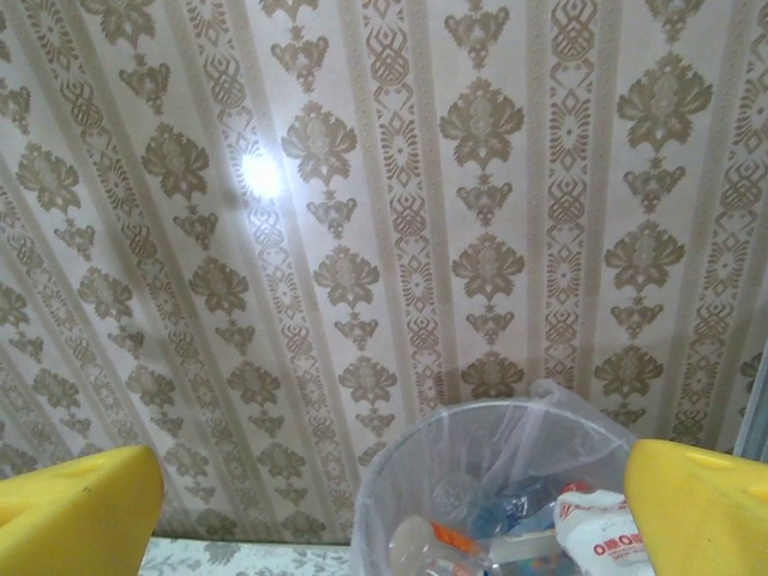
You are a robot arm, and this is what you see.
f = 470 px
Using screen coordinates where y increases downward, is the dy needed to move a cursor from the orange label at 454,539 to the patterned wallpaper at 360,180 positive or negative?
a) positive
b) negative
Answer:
b)
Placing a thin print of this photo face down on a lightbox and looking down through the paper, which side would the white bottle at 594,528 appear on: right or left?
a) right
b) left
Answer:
b)
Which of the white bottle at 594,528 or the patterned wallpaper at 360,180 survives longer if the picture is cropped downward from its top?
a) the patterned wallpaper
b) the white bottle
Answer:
b)
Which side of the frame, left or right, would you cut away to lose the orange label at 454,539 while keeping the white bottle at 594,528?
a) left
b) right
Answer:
a)
